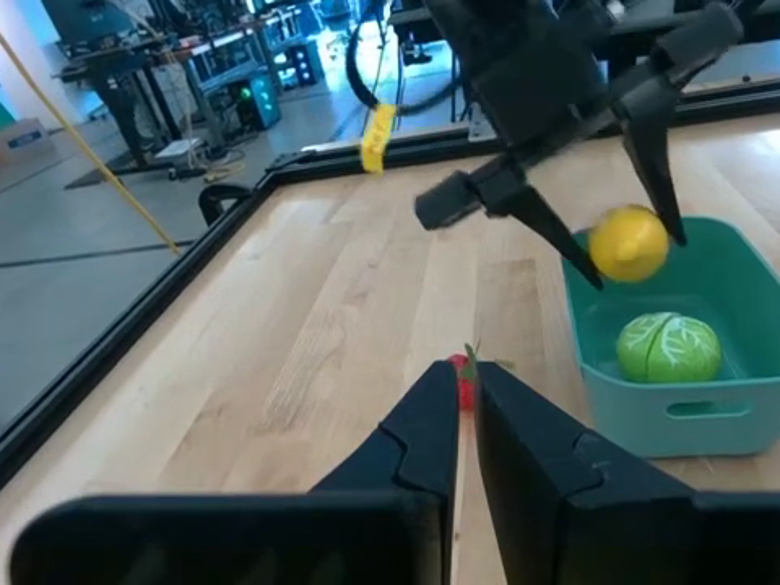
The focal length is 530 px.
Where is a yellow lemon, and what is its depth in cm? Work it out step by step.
Location: (628, 244)
Edges: (600, 273), (656, 217)
Size in pixels = sqrt((656 - 600)^2 + (273 - 217)^2) = 79 px
True size ≈ 4.0 cm
Depth = focal length * true size / size in pixels = 530 * 4.0 / 79 = 26.8 cm
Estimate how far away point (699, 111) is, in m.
0.619
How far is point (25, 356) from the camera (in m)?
2.073
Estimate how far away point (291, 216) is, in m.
0.625
